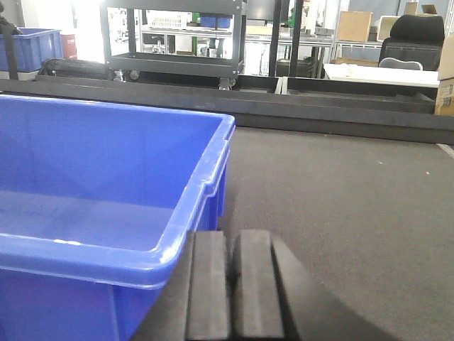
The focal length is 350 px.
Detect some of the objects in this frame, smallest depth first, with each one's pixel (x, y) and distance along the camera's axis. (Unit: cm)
1. blue plastic bin: [99, 202], 59.3 cm
2. cardboard box: [446, 67], 110.0 cm
3. cardboard box: [445, 101], 110.0 cm
4. black bag: [54, 67], 149.1 cm
5. blue plastic bin: [32, 48], 158.6 cm

